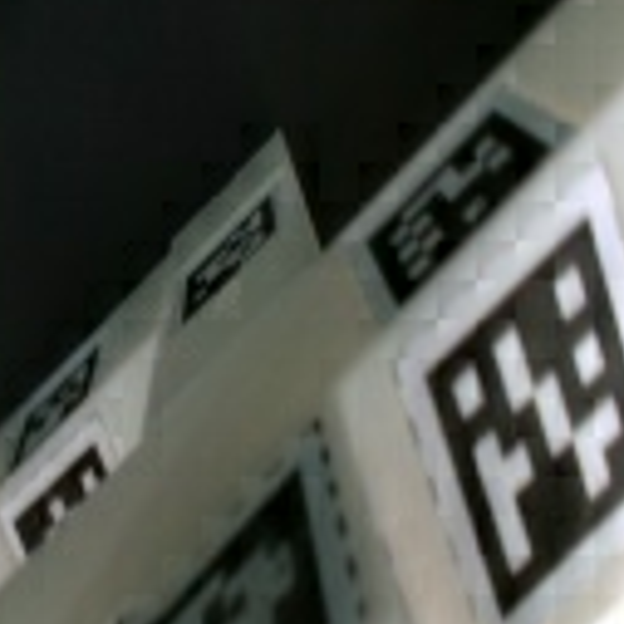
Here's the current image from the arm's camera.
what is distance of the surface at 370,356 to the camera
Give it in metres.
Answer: It's about 0.085 metres away.
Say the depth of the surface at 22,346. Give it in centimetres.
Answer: Its depth is about 18.2 centimetres.
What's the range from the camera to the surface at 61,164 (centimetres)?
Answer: Looks like 17.6 centimetres.
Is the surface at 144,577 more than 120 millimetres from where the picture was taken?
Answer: no
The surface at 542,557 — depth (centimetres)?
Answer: Approximately 9.1 centimetres.
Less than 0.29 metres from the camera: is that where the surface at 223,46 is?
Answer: yes
